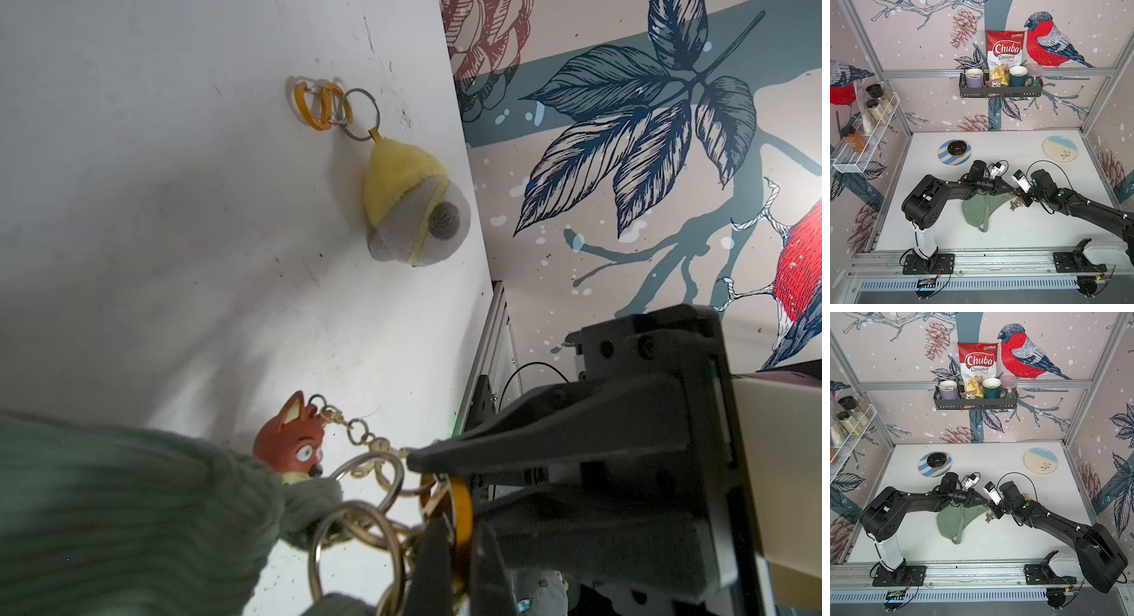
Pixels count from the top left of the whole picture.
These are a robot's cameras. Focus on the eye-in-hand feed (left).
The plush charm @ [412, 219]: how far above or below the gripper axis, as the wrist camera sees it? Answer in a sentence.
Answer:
Jog 0.029 m up.
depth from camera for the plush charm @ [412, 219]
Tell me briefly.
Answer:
About 0.247 m.
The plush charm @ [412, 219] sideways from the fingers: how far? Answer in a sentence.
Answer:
It comes to 0.031 m left.
